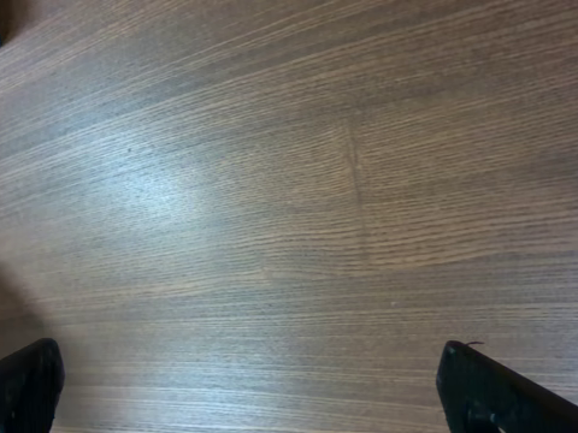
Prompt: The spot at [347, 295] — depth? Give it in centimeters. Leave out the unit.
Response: 27.2

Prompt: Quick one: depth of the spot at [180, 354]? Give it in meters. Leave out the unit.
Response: 0.322

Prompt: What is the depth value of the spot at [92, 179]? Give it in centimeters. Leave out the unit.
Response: 31.4

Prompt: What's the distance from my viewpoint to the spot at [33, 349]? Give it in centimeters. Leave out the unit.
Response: 7.9

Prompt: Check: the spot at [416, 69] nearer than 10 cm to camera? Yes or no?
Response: no

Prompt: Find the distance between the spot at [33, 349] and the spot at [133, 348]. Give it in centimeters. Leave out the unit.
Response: 28.4

